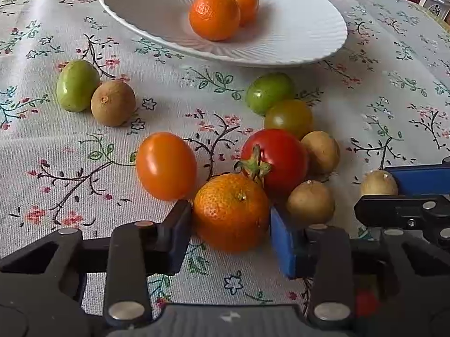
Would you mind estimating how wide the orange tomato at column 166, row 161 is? Just about 2.9 centimetres.
